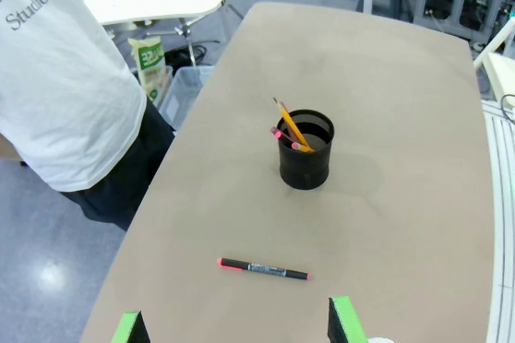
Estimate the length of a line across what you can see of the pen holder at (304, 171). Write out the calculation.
Physical size ≈ 12.4 cm
Edges: (299, 188), (309, 109)
Apparent size = √((309 − 299)² + (188 − 109)²) = 80 px
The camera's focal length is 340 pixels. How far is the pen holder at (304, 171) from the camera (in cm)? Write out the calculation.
Depth = focal length × physical size / apparent size = 340 × 12.4 / 80 = 52.7 cm
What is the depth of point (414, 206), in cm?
48.5
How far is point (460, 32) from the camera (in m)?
1.75
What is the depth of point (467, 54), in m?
0.62
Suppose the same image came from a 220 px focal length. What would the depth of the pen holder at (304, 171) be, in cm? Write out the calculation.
Depth = focal length × physical size / apparent size = 220 × 12.4 / 80 = 34.1 cm
